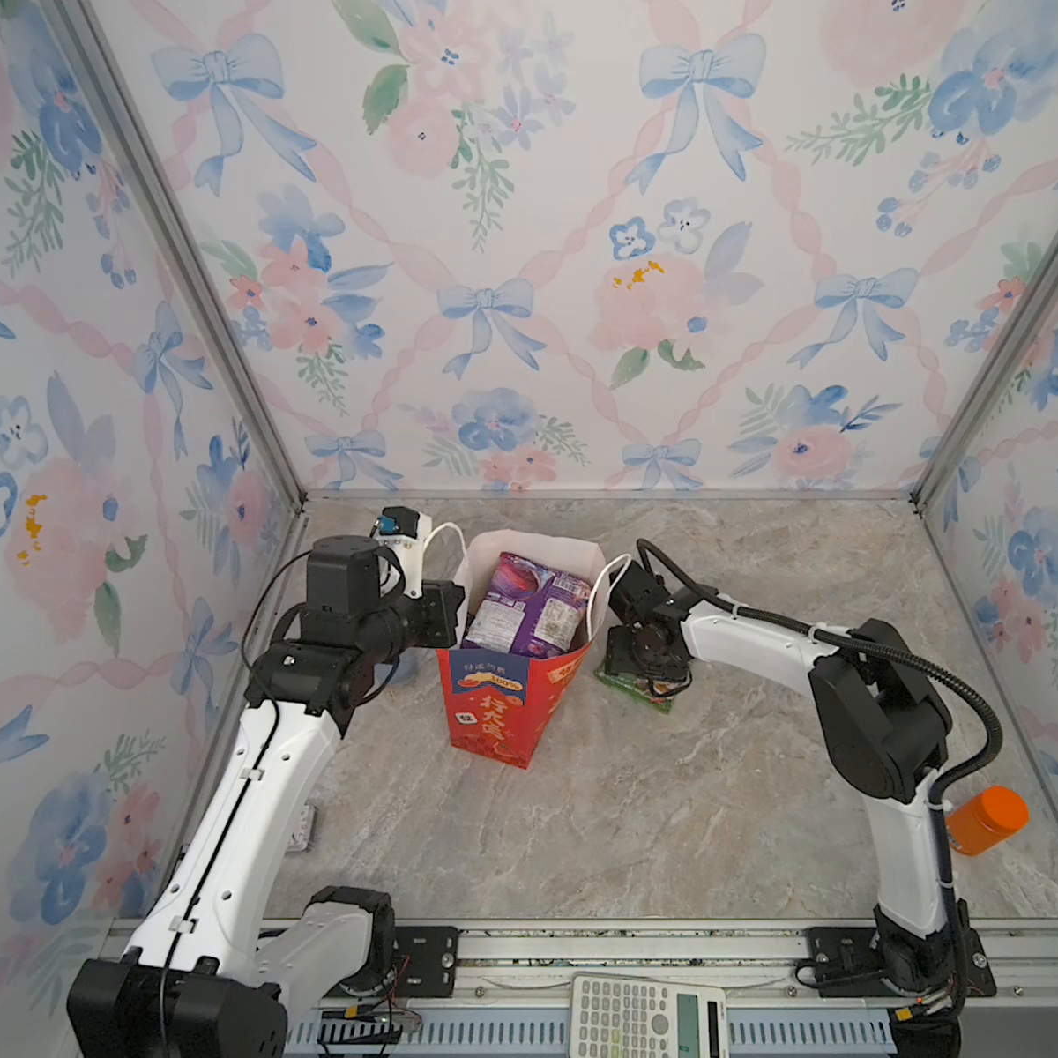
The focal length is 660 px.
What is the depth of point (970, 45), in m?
0.744
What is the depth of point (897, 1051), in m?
0.710
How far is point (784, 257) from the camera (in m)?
0.934
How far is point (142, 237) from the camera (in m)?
0.844
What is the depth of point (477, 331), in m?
1.022
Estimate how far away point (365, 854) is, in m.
0.833
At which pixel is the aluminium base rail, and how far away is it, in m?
(490, 991), 0.741 m
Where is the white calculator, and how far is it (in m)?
(610, 1017), 0.711 m
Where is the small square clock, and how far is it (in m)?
(301, 835), 0.820 m
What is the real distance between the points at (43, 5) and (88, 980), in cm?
91.2
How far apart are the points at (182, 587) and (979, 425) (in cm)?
126.7
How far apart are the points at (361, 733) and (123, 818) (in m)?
0.287
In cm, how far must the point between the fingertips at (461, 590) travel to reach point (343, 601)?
22.5
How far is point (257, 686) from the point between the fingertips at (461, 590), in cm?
29.3
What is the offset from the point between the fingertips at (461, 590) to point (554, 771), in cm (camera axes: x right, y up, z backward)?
10.5, -25.4, -13.0
